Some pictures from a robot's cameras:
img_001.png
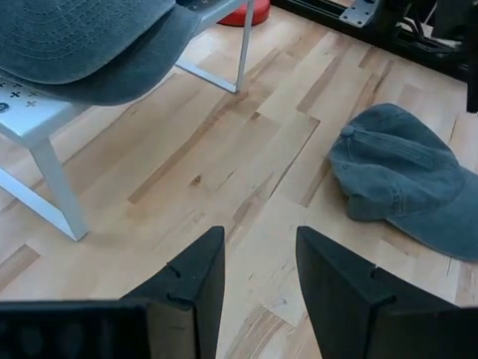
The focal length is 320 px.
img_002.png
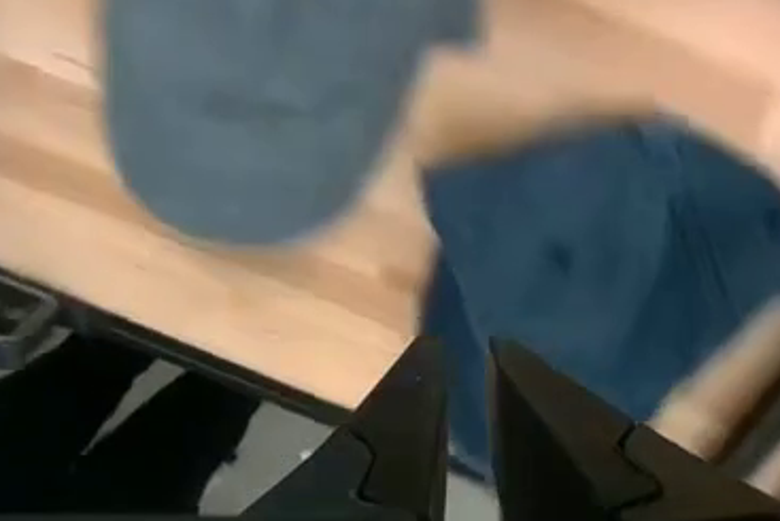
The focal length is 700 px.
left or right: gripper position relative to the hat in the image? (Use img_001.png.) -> left
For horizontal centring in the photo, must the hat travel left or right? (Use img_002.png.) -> left
